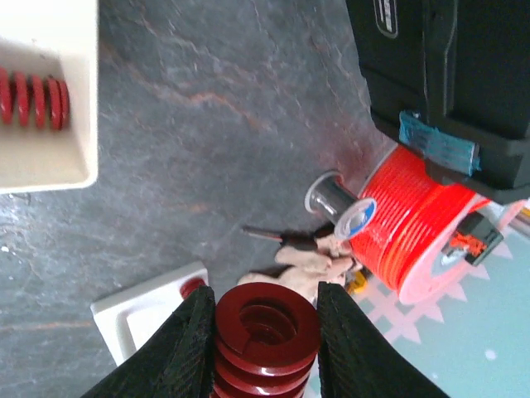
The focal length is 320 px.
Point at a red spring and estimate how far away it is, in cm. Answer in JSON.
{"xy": [266, 325], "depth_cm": 9.1}
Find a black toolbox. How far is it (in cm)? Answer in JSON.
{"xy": [448, 61], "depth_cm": 21.7}
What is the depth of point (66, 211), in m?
0.244
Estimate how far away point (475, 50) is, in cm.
19.9
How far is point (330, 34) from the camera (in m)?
0.279
